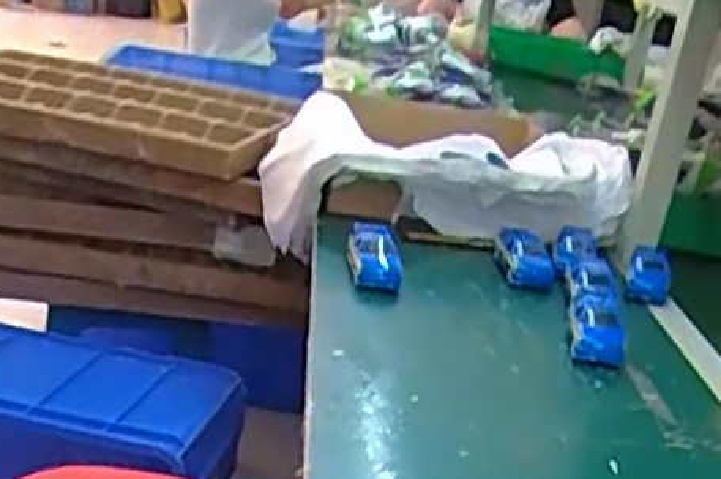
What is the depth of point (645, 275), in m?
1.217
